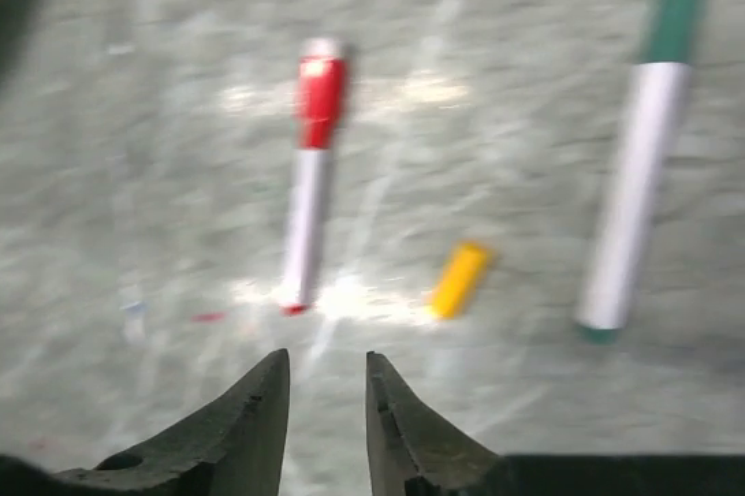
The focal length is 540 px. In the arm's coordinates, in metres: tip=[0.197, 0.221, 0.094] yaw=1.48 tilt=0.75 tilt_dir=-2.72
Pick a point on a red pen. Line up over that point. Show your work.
Red pen: pixel (323, 63)
Spot straight below the gripper: (417, 302)
Offset right in the image ≈ -0.035 m
Offset up in the image ≈ 0.092 m
Image right, in the arm's axes = (cos(yaw), sin(yaw)) = (cos(1.48), sin(1.48)) = (0.091, 0.996)
Image up, in the arm's axes = (-sin(yaw), cos(yaw)) = (-0.996, 0.091)
Move = offset right × image right + offset up × image up = -0.035 × (0.091, 0.996) + 0.092 × (-0.996, 0.091) = (-0.095, -0.026) m
New position = tip + move = (0.197, 0.221) + (-0.095, -0.026) = (0.102, 0.195) m
Distance to move = √((-0.095)² + (-0.026)²) = 0.098 m
Lined up already (within 0.02 m)? 0.098 ≥ 0.02, so no
